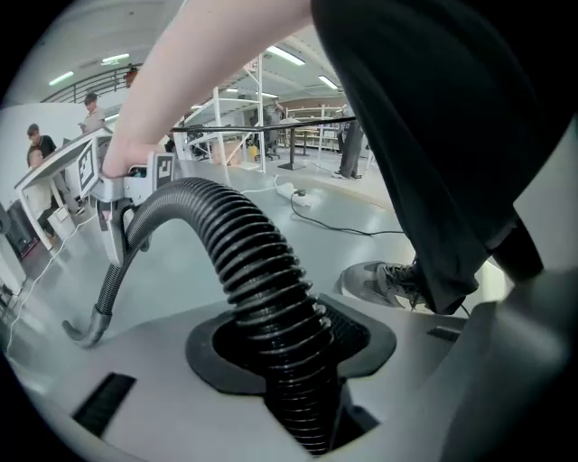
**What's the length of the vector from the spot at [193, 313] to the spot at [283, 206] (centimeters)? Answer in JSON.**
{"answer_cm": 48.7}

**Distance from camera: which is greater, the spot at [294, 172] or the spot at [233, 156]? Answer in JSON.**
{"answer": "spot at [294, 172]"}

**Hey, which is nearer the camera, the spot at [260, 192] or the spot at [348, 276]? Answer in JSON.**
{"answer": "spot at [348, 276]"}

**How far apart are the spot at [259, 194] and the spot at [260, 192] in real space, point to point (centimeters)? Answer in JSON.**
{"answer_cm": 2.6}

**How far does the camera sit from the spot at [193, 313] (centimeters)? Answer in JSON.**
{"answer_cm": 22.3}

